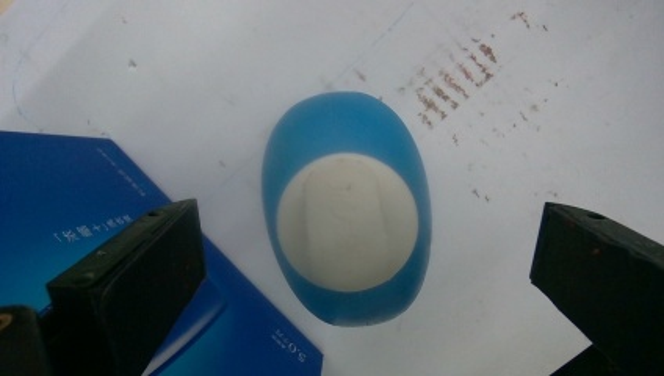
From the viewpoint of this photo, the spot at (x=122, y=63) is 25.8cm away.
Between the spot at (x=35, y=285) and the spot at (x=58, y=96), the nearer to the camera turns out to be the spot at (x=35, y=285).
The distance from the spot at (x=187, y=19) to the spot at (x=241, y=79) is 6.0cm.
Between the spot at (x=205, y=152) and the spot at (x=342, y=184), the object deeper in the scene is the spot at (x=205, y=152).
The range from the camera to the spot at (x=241, y=79) is 25.7cm.
Measured in 3D, the distance from the spot at (x=35, y=285) to the spot at (x=122, y=63) is 18.8cm.
The spot at (x=187, y=19) is at a depth of 25.3cm.
